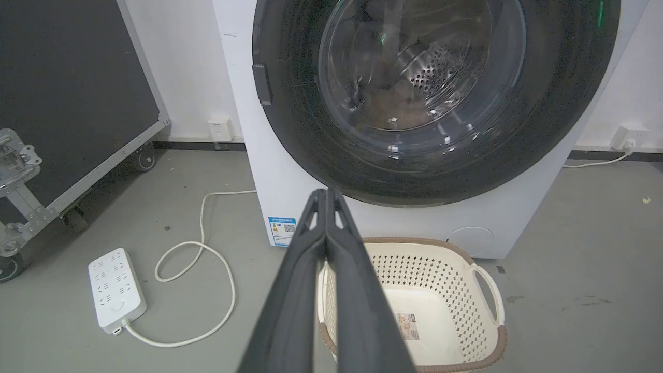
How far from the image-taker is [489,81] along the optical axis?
40.1 centimetres

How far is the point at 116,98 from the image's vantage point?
2.680 ft

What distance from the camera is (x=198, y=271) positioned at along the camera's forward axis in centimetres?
65.8

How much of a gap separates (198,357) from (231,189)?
54.9 cm

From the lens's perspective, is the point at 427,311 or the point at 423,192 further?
the point at 427,311

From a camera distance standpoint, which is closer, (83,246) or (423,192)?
(423,192)

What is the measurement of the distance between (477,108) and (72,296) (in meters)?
1.024

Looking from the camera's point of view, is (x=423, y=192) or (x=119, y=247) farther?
(x=119, y=247)

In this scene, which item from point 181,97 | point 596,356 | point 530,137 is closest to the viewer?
point 530,137

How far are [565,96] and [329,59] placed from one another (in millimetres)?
353

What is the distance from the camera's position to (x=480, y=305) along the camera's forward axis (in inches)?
17.54

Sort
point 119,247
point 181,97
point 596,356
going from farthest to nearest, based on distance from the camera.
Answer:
point 181,97 > point 119,247 > point 596,356

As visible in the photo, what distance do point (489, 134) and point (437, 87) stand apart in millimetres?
118

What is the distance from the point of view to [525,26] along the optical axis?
1.074 feet

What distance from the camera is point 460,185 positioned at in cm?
44.4

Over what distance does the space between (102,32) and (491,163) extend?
1.144 meters

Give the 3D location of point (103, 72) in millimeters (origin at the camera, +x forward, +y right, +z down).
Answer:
(759, -734, -401)

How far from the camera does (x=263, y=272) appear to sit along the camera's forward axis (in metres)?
0.651

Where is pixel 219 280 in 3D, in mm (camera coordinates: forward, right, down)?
(640, -292, 212)

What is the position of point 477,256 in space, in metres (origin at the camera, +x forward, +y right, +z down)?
(0.626, 0.365, 0.148)

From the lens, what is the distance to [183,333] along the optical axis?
54.1 cm

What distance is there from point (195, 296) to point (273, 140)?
1.432 ft

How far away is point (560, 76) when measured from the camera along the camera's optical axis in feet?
1.087
